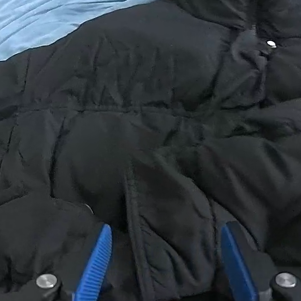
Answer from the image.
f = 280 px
(1) Taking depth into account, what's the distance between the black puffer jacket located at 193,122 and the spot at pixel 176,222? (in centimetres) A rough figure will do. Digits only.
Solution: 11
(2) Taking depth into account, what's the distance between the spot at pixel 286,83 and the spot at pixel 61,107? (in centimetres) A rough figure will do. Digits only.
Solution: 24
(3) Taking depth into account, what's the distance between the spot at pixel 108,118 and the spot at pixel 88,123? (in centimetres) A rough figure will do. Digits only.
Solution: 2
(4) Taking depth into account, what's the distance between the spot at pixel 32,68 and the spot at pixel 96,248? (in centimetres) A rough figure will do. Digits only.
Solution: 30
(5) camera to the spot at pixel 286,83 distance pls
(in centimetres) A rough figure will do. Digits only.
Solution: 25
(6) whether the black puffer jacket located at 193,122 is farther from the viewer than the spot at pixel 96,248
(yes/no)
Solution: yes
(7) Which one's further back, the spot at pixel 32,68 or the spot at pixel 108,118?
Solution: spot at pixel 32,68
(8) Camera distance of the spot at pixel 61,107? (in centimetres) A rough figure will do. Digits only.
Solution: 29
